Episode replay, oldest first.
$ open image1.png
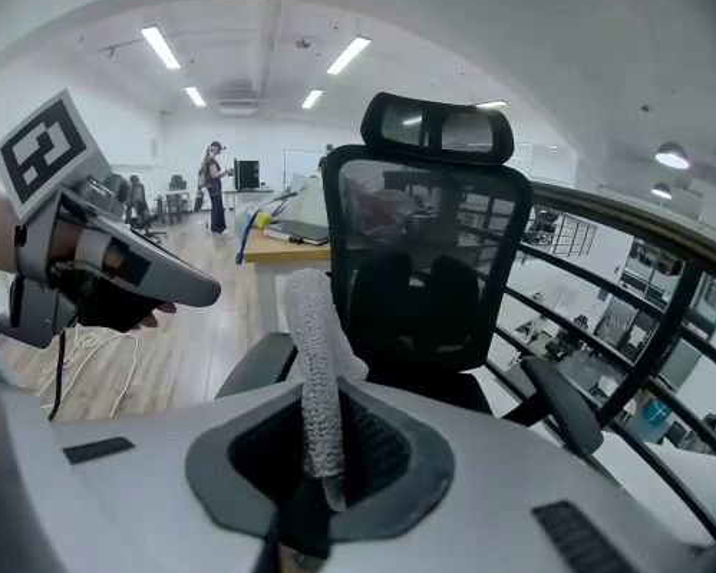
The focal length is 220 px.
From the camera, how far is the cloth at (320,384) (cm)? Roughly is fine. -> Around 9 centimeters.
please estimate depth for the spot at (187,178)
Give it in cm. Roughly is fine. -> Around 389 centimeters.
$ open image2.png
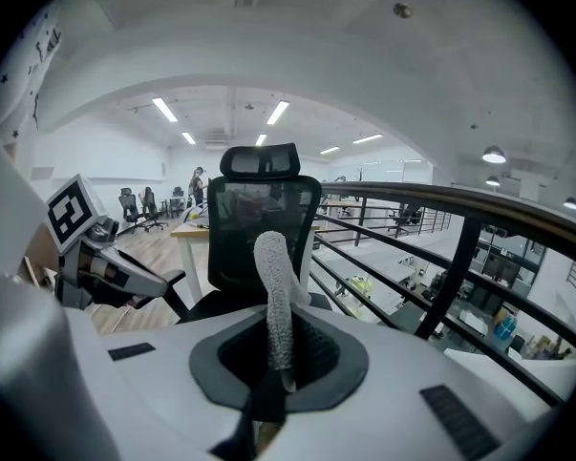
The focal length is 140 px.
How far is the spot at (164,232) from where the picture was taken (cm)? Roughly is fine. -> Around 289 centimeters.
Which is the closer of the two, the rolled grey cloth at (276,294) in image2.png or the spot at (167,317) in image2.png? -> The rolled grey cloth at (276,294) in image2.png.
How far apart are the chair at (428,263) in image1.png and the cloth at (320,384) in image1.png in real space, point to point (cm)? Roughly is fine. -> Around 47 centimeters.
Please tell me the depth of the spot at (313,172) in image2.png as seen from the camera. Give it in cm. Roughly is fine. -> Around 543 centimeters.
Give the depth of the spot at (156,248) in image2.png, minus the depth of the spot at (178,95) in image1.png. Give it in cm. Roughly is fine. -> -73 centimeters.
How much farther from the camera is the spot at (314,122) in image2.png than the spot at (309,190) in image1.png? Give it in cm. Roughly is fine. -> 290 centimeters.
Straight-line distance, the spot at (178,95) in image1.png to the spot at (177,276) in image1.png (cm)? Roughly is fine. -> Around 626 centimeters.
